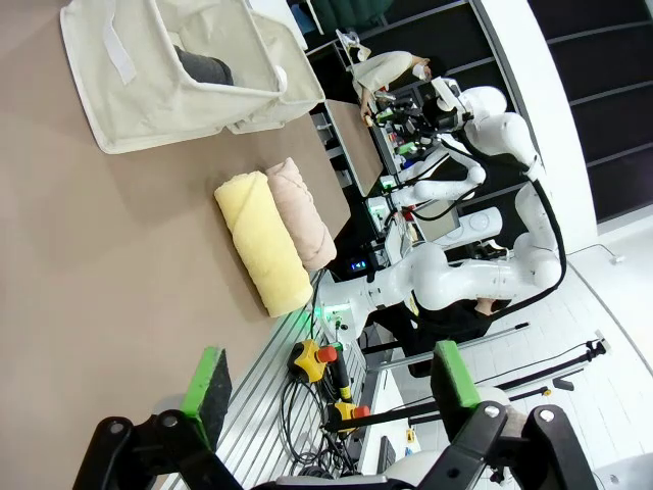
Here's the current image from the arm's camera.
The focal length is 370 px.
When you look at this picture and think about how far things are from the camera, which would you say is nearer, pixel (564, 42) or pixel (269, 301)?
pixel (269, 301)
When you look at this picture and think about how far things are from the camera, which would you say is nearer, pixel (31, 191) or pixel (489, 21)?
pixel (31, 191)
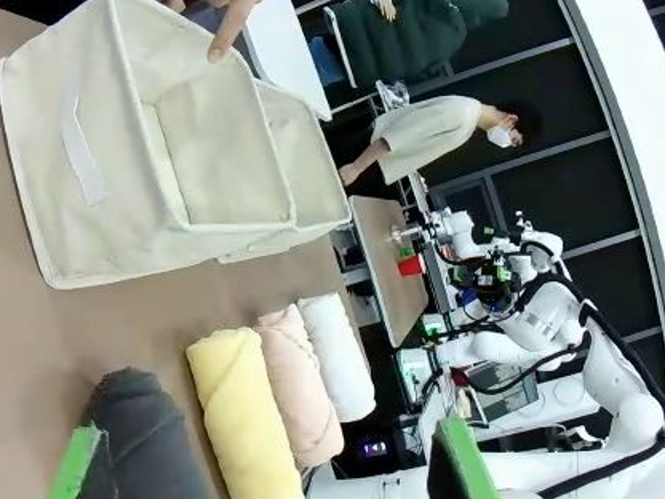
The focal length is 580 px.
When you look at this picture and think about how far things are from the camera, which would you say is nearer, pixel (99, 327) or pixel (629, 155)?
pixel (99, 327)
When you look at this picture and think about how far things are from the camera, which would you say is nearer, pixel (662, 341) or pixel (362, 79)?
pixel (362, 79)
